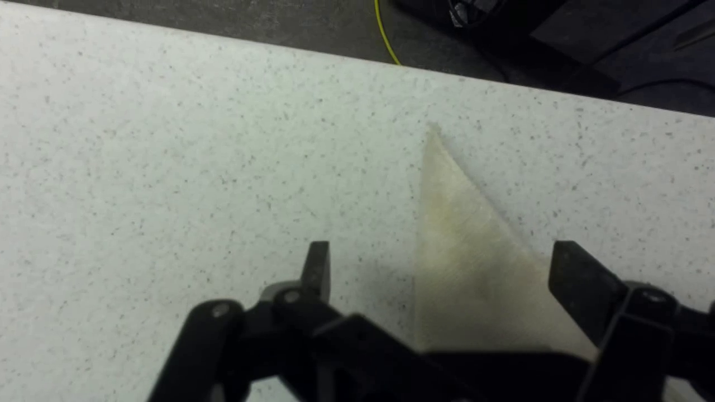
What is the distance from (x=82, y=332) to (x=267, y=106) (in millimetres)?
161

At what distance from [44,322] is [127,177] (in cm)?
9.6

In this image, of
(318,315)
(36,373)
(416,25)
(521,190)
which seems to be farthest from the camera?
(416,25)

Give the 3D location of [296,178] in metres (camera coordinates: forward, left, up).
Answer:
(0.209, 0.032, 0.012)

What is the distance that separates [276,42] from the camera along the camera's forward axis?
1054mm

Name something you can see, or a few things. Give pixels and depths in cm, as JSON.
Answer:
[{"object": "cloth", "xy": [469, 268], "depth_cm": 20.1}]

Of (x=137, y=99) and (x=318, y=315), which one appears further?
(x=137, y=99)

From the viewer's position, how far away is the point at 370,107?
203 mm

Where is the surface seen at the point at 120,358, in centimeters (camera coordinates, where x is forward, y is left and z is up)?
(22.6, 13.1, -8.6)

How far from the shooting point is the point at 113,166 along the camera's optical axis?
0.215m

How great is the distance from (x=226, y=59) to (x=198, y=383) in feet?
0.550

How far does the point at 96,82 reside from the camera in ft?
0.694

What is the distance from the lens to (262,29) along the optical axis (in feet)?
3.465

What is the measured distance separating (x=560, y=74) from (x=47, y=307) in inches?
43.53

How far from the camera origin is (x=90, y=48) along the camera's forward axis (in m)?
0.210

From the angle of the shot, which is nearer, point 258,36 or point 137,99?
point 137,99

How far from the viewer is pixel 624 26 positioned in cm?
103.2

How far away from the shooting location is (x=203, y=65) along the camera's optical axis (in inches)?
8.17
